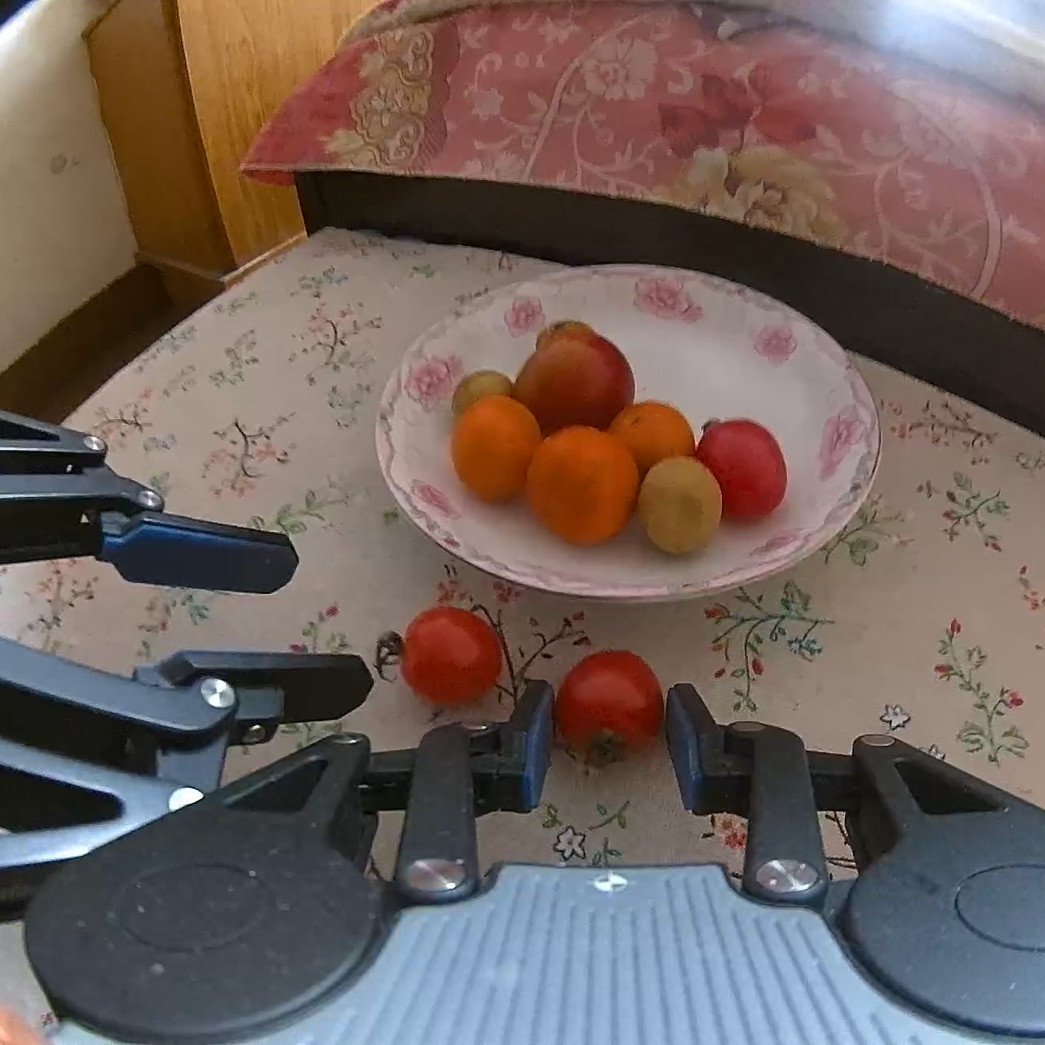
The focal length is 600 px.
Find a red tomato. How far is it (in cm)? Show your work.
Pixel: (744, 459)
Endpoints: (724, 421), (767, 513)
Apparent span = sqrt((767 - 724)^2 + (513 - 421)^2) = 102 px
Actual span ≈ 3.4 cm
Depth = focal length * actual span / apparent span = 600 * 3.4 / 102 = 20.0 cm
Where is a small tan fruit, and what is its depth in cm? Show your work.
Pixel: (682, 502)
Endpoints: (662, 461), (698, 548)
Apparent span = sqrt((698 - 662)^2 + (548 - 461)^2) = 94 px
Actual span ≈ 2.8 cm
Depth = focal length * actual span / apparent span = 600 * 2.8 / 94 = 17.9 cm
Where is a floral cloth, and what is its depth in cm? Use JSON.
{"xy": [989, 615], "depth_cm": 18.3}
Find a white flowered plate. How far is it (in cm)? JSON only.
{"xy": [708, 346], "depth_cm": 25.4}
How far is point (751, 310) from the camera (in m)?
0.245
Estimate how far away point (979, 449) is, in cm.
23.3
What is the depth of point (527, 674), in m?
0.177
